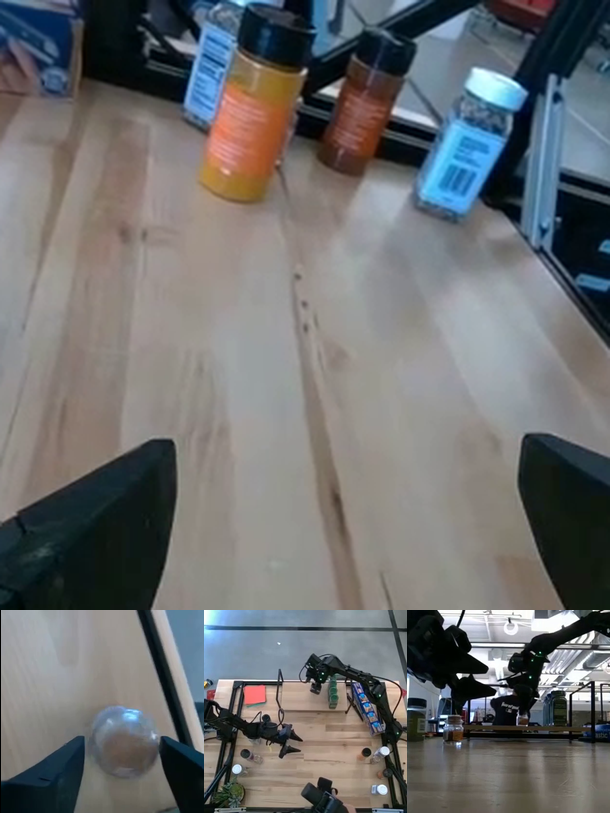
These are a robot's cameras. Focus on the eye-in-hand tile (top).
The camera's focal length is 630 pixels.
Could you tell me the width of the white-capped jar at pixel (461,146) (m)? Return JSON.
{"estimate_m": 0.045}
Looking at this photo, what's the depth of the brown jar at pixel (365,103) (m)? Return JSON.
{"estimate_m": 0.480}
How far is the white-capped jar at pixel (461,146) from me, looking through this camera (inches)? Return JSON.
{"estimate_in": 18.4}
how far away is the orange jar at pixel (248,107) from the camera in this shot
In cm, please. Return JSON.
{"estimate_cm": 37.9}
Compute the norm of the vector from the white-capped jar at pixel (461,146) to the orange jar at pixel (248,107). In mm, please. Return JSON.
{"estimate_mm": 177}
